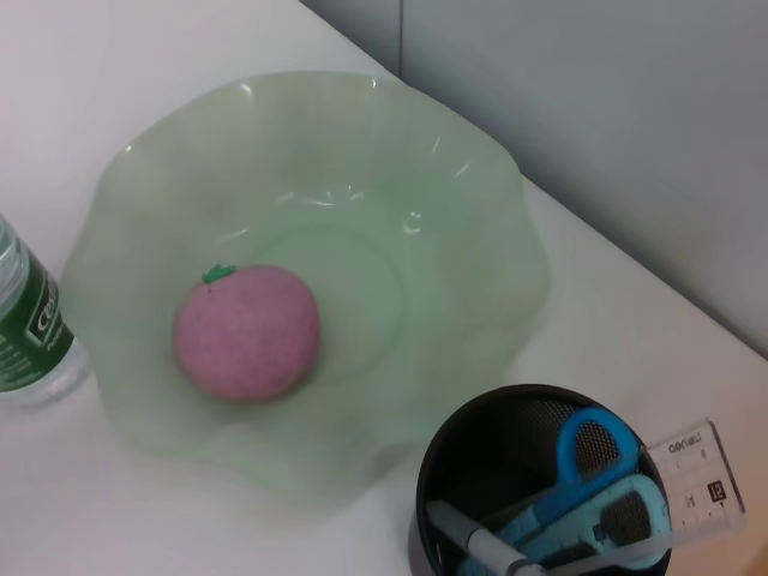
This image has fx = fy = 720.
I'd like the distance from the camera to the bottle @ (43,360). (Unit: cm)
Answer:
32 centimetres
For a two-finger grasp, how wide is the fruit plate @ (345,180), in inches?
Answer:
9 inches
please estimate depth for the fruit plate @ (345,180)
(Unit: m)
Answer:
0.40 metres
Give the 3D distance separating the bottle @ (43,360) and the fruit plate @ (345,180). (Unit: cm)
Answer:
18 centimetres
